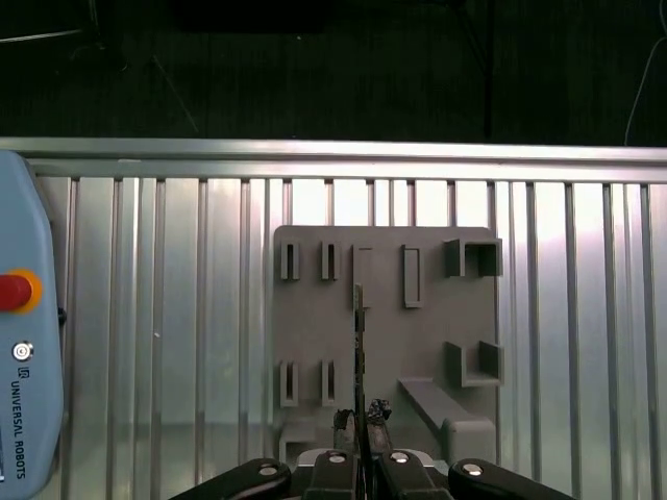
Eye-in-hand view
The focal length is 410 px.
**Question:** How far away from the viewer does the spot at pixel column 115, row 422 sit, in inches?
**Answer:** 14.7 inches.

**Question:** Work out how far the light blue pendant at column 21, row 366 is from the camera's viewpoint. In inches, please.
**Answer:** 13.2 inches.

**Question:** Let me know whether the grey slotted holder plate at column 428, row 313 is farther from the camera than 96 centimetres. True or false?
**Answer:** False.

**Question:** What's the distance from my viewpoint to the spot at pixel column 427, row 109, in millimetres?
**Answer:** 1229 millimetres.

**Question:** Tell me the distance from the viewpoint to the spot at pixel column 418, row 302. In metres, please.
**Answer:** 0.374 metres.

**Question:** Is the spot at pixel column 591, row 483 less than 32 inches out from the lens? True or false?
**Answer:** True.

